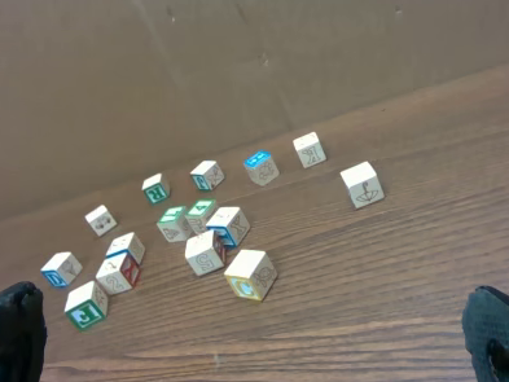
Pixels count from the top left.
toward the letter cube seen at (249, 272), the camera-relative depth direction for the blue-faced cube seen at (62, 268): closer
Horizontal move in the image needed to bring the animal-picture cube seen at (84, 308) to the letter cube seen at (249, 272): right.
In this photo, the way the blue-faced cube seen at (62, 268) must go, left or right, to reach the letter cube seen at (249, 272) is right.
